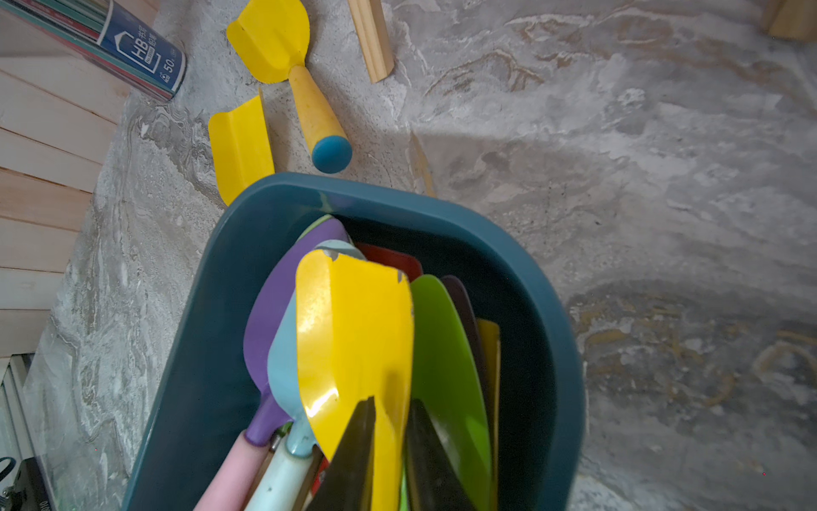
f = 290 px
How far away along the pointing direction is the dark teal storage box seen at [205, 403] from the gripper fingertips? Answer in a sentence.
Along where the gripper points, the separation between its tips and the dark teal storage box seen at [205, 403] is 1.7 inches.
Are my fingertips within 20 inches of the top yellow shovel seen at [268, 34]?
yes
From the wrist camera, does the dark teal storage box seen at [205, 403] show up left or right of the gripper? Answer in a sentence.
The lateral correction needed for the dark teal storage box seen at [205, 403] is to the left.
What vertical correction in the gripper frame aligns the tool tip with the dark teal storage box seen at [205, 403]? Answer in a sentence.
For the arm to point straight at the dark teal storage box seen at [205, 403], its up/down shift in gripper coordinates is 2.1 inches down.
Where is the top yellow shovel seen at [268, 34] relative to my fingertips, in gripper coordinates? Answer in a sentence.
Using the gripper's own axes, the move from the fingertips to the top yellow shovel seen at [268, 34] is 4.4 inches left, 5.3 inches up and 9.7 inches forward.
